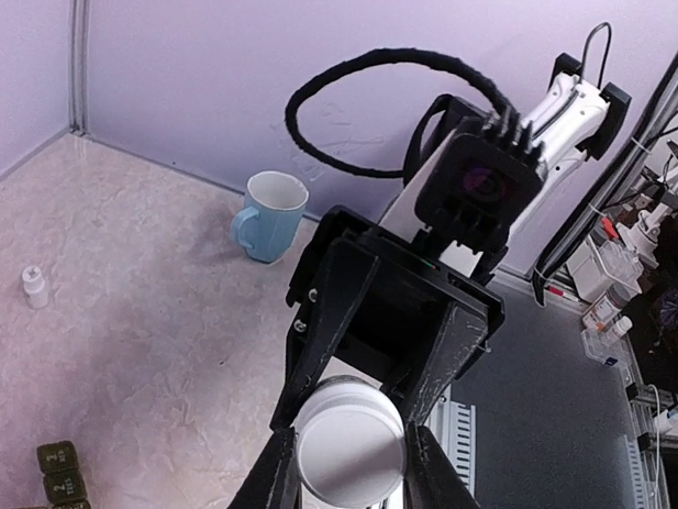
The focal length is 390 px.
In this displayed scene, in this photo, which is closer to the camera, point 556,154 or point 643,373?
point 556,154

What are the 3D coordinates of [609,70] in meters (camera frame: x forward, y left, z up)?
(0.458, -0.423, 0.288)

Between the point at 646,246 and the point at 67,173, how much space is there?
154.9 centimetres

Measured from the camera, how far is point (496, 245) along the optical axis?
0.459ft

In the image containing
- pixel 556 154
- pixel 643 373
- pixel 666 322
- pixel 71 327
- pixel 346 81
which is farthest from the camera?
pixel 666 322

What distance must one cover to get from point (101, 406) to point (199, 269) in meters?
0.230

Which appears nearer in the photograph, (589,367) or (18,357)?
(18,357)

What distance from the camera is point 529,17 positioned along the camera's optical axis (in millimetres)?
446

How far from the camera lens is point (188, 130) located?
67.4cm

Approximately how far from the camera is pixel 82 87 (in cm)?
63.0

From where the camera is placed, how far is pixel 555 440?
1.537 ft

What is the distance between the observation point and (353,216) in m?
0.183

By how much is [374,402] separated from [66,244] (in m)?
0.541

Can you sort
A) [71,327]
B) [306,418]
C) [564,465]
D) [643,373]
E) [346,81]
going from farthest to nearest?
[643,373] > [346,81] > [564,465] > [71,327] > [306,418]

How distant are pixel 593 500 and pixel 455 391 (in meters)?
0.292

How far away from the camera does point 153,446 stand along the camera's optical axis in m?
0.330

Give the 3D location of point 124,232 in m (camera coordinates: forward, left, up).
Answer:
(0.509, 0.313, 0.032)

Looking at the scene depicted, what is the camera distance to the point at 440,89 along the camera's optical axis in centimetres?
55.2

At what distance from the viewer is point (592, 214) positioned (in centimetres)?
59.5

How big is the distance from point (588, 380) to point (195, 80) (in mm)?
884

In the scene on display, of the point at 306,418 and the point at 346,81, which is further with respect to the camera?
the point at 346,81

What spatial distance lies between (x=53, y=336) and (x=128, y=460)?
17.4cm

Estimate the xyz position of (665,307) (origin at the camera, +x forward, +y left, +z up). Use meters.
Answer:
(2.295, -2.584, -0.423)
